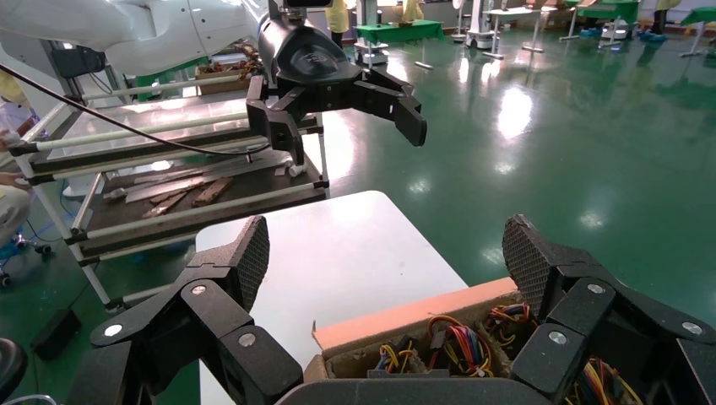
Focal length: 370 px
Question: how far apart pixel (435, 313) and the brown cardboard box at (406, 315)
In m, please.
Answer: 0.034 metres

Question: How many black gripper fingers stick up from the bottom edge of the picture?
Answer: There are two black gripper fingers.

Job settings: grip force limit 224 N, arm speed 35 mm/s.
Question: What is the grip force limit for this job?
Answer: The grip force limit is 224 N.

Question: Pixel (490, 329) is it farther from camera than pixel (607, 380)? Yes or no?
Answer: yes

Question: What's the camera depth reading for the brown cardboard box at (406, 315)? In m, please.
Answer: 0.445 metres

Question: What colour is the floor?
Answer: Shiny green

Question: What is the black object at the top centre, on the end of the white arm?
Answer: A robot gripper

